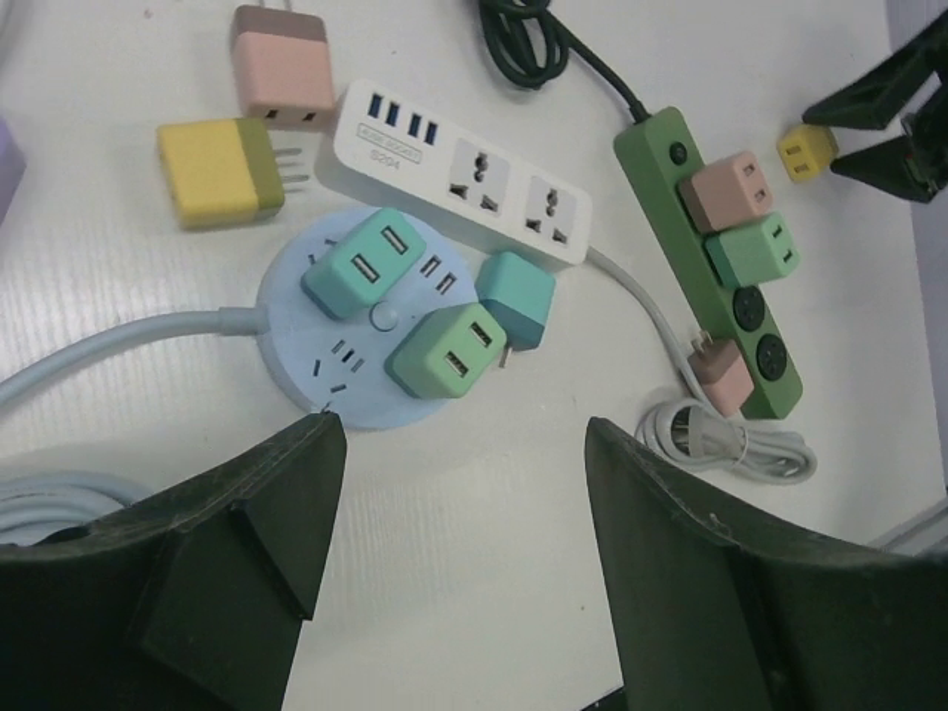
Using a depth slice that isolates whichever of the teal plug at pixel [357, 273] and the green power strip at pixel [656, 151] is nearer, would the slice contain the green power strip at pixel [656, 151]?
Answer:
No
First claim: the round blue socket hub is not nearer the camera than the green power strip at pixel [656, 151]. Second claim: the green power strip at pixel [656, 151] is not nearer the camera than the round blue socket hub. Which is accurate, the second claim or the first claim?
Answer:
The second claim
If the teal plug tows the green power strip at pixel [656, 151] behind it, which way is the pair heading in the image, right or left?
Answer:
Left
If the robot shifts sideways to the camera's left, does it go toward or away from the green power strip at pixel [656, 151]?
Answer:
Away from
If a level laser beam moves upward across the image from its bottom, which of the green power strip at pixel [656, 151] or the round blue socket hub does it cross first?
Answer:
The round blue socket hub
